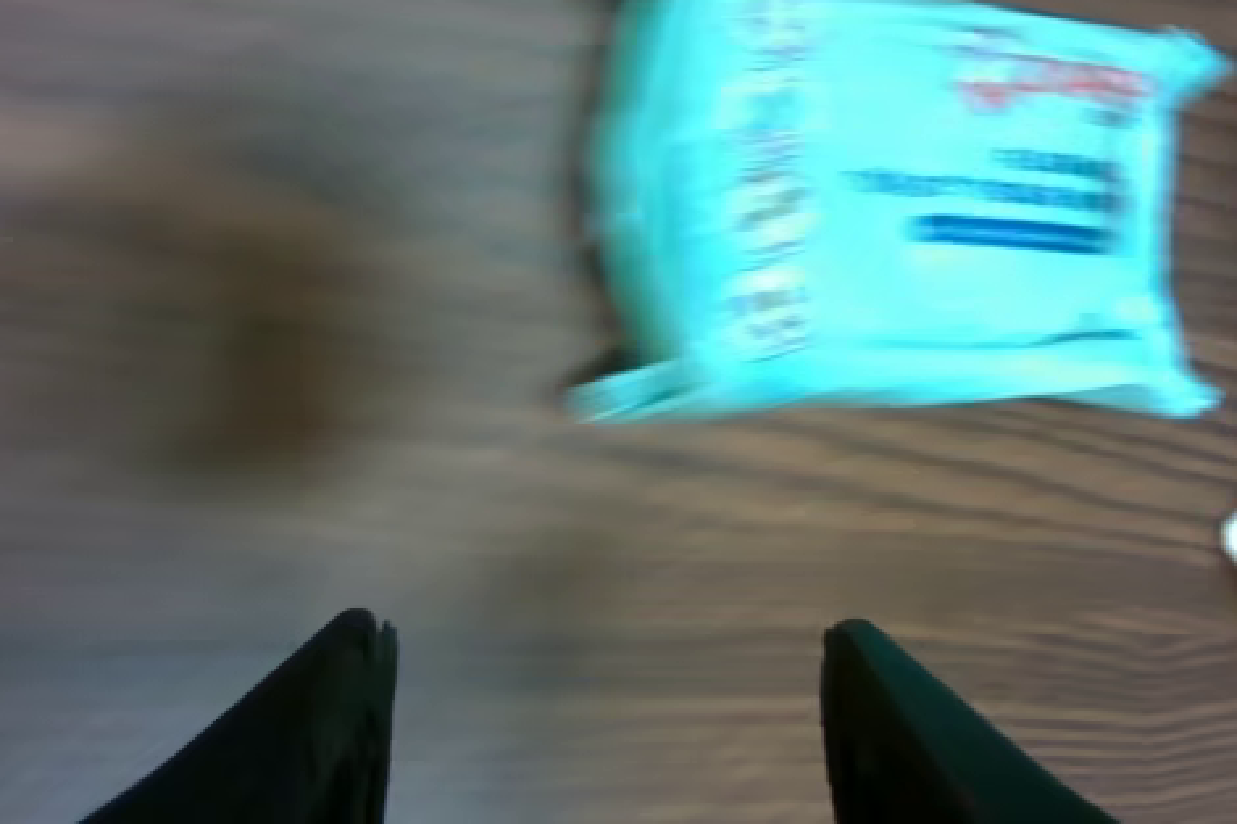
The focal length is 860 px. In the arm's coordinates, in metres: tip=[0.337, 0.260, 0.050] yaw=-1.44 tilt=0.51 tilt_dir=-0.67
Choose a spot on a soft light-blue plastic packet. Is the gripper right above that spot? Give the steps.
Soft light-blue plastic packet: pixel (885, 151)
Going straight down, the gripper lands at: (510, 525)
Offset right in the picture: about 0.057 m
Offset up in the picture: about 0.063 m
Picture right, in the arm's axes = (cos(yaw), sin(yaw)) = (cos(-1.44), sin(-1.44)) = (0.130, -0.991)
Picture up, in the arm's axes = (-sin(yaw), cos(yaw)) = (0.991, 0.130)
Move = offset right * picture right + offset up * picture up = 0.057 * (0.130, -0.991) + 0.063 * (0.991, 0.130) = (0.070, -0.048) m
Goal = tip + move = (0.337, 0.260) + (0.070, -0.048) = (0.407, 0.212) m
Length of the move = sqrt(0.070^2 + (-0.048)^2) = 0.085 m
Lined up (within 0.02 m)? 0.085 >= 0.02, so no
